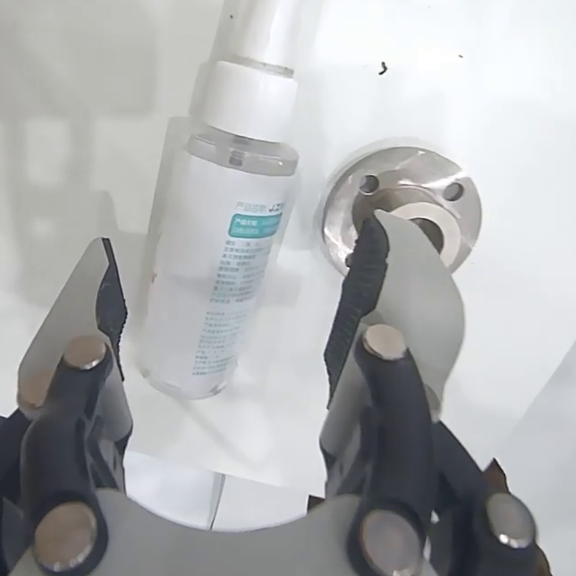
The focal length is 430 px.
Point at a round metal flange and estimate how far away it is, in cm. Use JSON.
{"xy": [410, 182], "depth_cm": 15.3}
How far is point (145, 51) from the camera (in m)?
0.148
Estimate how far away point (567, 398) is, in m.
0.914
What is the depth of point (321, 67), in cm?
14.5
